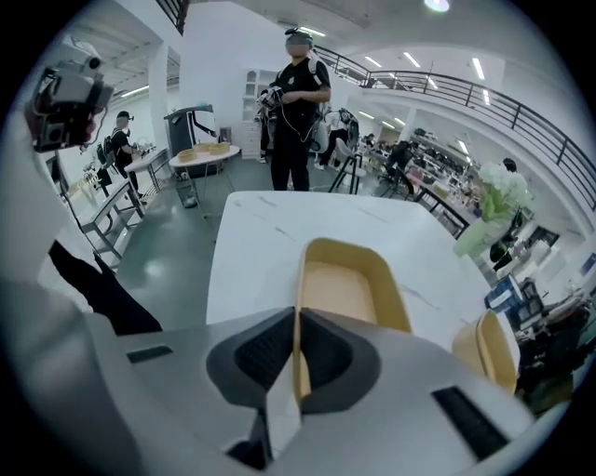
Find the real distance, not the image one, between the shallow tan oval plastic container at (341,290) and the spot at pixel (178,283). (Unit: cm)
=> 114.6
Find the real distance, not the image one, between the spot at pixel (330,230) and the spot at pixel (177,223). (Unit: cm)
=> 159.2
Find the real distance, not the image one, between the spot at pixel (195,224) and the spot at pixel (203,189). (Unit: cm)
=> 76.0
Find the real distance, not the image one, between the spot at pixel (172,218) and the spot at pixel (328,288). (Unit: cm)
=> 175.5
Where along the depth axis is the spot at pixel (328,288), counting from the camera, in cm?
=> 16.3
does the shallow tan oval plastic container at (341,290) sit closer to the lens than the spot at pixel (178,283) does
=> yes
